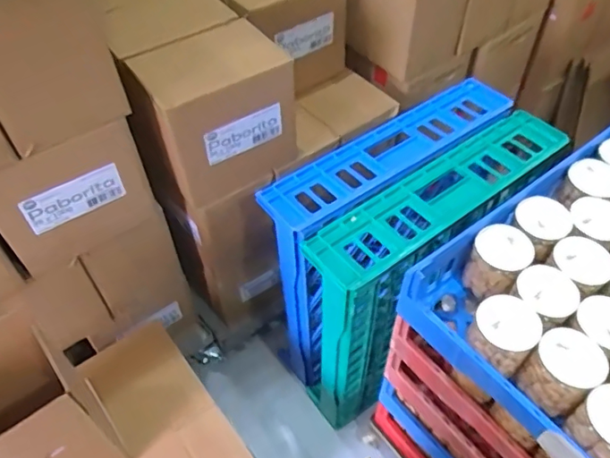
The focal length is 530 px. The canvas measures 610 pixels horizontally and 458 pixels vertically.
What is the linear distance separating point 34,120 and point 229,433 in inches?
28.61

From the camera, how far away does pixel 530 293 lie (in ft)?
2.87

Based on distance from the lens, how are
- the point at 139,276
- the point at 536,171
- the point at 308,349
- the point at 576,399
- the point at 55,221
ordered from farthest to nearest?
the point at 308,349 > the point at 139,276 > the point at 536,171 > the point at 55,221 > the point at 576,399

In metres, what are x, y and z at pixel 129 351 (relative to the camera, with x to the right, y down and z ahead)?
(-0.416, 0.291, 1.256)

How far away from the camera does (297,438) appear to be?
1.58m

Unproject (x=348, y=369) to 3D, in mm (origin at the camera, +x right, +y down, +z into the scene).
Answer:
(101, 328, 1236)

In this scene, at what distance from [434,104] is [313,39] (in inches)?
13.63

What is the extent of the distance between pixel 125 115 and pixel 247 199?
0.38m

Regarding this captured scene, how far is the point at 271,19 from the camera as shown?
47.83 inches

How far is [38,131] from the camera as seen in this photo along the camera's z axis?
866mm

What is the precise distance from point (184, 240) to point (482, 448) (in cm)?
80.2

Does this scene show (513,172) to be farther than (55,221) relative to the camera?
Yes

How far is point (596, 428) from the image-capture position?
74.4 cm

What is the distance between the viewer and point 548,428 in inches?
30.96

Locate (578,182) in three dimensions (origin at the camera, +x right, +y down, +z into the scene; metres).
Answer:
(0.533, -0.092, 1.034)

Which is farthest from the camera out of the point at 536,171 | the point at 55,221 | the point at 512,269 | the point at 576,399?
the point at 536,171

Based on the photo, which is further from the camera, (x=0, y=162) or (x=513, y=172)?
(x=513, y=172)

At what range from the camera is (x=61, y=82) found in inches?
32.41

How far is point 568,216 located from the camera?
0.97 meters

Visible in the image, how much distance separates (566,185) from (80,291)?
3.422ft

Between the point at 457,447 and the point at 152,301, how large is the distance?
800 millimetres

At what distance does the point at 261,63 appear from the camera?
106.4 centimetres

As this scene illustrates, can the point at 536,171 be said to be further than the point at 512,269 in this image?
Yes
